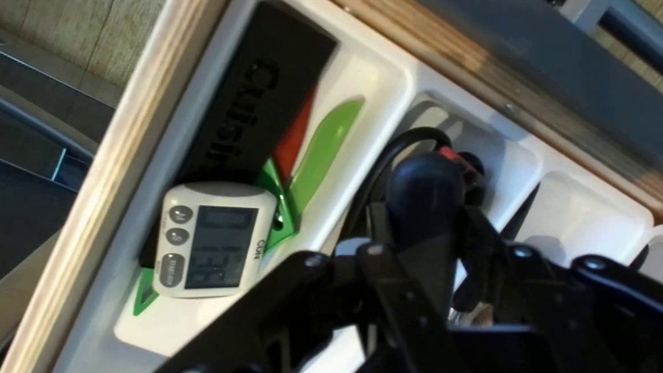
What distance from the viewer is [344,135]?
0.254m

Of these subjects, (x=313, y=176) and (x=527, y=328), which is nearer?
(x=527, y=328)

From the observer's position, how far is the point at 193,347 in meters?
0.088

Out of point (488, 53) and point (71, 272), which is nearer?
point (488, 53)

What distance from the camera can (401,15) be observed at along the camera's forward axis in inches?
6.62

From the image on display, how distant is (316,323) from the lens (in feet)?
0.391

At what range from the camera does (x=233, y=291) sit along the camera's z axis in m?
0.277

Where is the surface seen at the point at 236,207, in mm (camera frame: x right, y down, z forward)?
(-55, 12, 243)

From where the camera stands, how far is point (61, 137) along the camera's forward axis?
52.8 centimetres

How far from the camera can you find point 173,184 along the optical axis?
0.235 metres

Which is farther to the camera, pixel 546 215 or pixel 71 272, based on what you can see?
pixel 546 215

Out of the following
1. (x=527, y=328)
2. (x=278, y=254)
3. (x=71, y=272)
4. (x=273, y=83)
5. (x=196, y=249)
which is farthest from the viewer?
(x=278, y=254)

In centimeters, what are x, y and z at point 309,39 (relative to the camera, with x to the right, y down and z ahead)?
(-1.2, -7.8, 22.2)

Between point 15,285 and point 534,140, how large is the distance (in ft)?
1.321

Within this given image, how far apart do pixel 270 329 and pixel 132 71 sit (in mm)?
991

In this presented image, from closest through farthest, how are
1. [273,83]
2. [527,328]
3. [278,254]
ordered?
[527,328], [273,83], [278,254]

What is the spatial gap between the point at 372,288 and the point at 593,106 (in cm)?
12.5

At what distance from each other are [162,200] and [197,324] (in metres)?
0.112

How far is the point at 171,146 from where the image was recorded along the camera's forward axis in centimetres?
21.5

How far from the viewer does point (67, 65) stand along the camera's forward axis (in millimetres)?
894

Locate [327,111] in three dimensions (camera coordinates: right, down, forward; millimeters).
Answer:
(-2, -46, 255)

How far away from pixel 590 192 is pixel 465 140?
8.4cm

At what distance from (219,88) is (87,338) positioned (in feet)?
0.558
